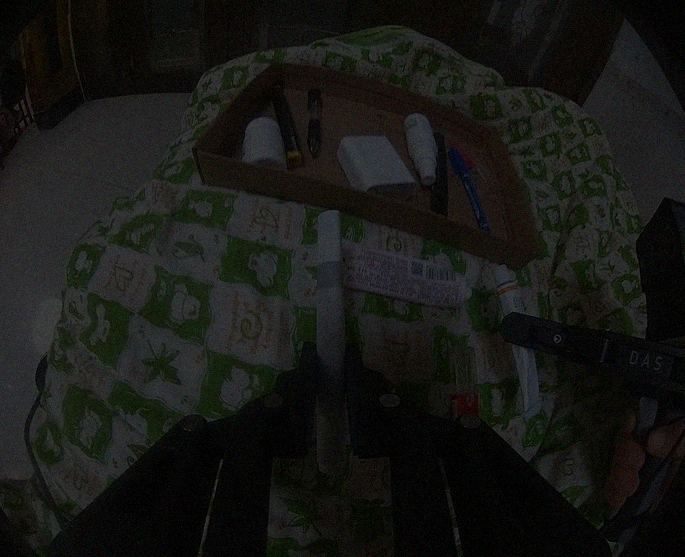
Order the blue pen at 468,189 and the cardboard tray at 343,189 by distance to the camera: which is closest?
cardboard tray
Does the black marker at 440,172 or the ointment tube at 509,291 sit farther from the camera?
black marker
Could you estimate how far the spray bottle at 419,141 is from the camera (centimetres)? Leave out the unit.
21.6
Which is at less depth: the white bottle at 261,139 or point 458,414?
point 458,414
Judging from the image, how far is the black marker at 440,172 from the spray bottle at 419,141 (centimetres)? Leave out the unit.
3.6
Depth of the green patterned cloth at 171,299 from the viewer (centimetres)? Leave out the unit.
13.3
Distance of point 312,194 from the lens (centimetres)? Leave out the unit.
17.8
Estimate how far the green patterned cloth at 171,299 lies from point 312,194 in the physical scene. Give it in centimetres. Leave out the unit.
11.6
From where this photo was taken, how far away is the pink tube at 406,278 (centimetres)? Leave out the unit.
17.4
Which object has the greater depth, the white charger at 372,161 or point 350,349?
white charger at 372,161
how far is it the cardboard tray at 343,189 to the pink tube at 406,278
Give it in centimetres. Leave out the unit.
7.3
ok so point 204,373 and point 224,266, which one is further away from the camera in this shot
point 224,266
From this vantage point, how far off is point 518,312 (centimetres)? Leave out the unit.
13.5
